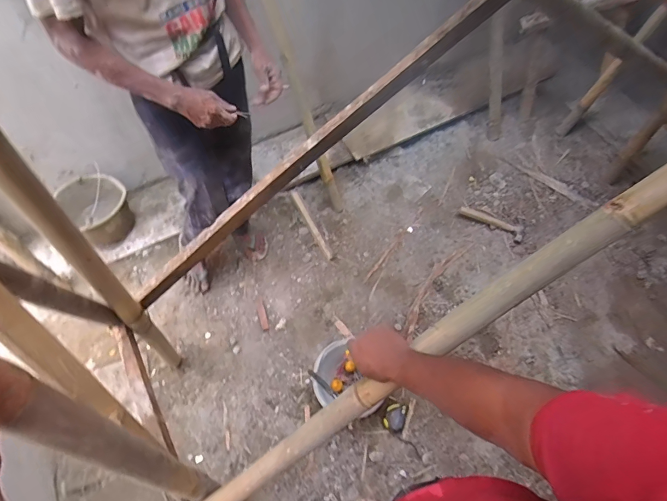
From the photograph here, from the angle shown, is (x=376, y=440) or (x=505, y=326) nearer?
(x=376, y=440)

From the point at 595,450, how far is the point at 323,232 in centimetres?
151.0

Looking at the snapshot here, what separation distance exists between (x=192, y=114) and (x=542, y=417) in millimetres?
935

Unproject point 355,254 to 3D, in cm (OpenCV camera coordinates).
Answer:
(9.8, 1.8, 176.6)

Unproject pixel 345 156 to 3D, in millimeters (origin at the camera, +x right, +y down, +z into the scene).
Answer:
(58, -442, 1882)

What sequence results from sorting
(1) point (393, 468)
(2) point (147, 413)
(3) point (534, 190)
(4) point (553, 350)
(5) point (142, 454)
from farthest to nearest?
1. (3) point (534, 190)
2. (4) point (553, 350)
3. (1) point (393, 468)
4. (2) point (147, 413)
5. (5) point (142, 454)

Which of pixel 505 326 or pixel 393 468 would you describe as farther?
pixel 505 326

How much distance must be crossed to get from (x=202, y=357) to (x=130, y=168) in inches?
35.81

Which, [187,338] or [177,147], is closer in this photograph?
[177,147]

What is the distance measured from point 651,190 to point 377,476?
115.3 cm

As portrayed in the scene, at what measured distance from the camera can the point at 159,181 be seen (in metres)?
1.890

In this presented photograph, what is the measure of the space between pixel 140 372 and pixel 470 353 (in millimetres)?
1126

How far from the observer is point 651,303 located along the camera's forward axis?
1632mm

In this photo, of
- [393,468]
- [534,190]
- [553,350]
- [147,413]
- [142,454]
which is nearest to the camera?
[142,454]

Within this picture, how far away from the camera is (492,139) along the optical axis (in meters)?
1.997

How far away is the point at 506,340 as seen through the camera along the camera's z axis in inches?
59.10

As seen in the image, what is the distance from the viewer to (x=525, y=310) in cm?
158.1

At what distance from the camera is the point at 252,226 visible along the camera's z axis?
1773 mm

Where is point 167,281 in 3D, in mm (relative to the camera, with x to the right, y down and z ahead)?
(-467, 88, 1123)

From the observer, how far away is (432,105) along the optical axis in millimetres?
1979

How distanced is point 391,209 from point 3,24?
5.046ft

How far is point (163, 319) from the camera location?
1607 millimetres

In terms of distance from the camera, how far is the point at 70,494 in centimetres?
125.1
